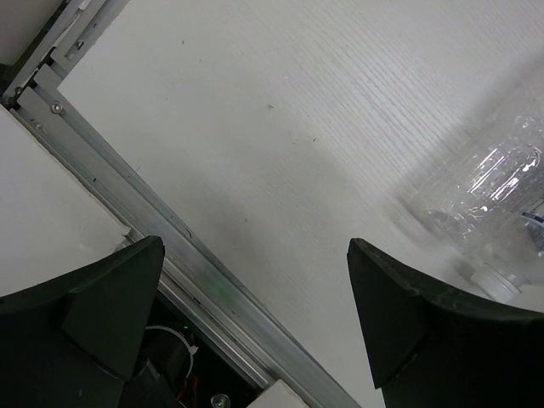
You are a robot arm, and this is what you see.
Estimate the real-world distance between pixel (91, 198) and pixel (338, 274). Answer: About 9.7in, straight-line.
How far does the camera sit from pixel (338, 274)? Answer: Roughly 12.2in.
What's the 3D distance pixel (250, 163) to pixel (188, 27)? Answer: roughly 5.1in
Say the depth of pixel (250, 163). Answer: About 11.9in from the camera.
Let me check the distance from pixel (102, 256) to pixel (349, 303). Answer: About 9.6in, straight-line.
